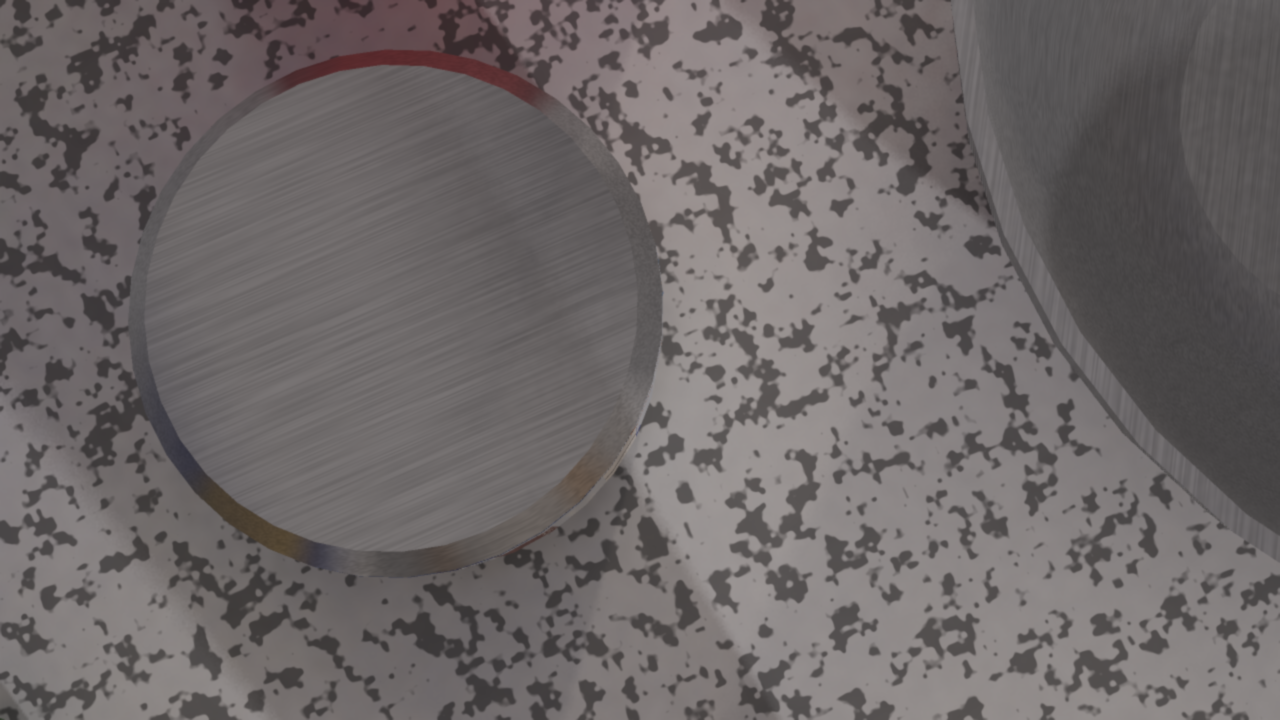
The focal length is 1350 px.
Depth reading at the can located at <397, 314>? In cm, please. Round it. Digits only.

21

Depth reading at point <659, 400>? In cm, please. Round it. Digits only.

24

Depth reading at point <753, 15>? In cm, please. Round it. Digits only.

25

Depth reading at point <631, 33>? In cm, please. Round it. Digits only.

25

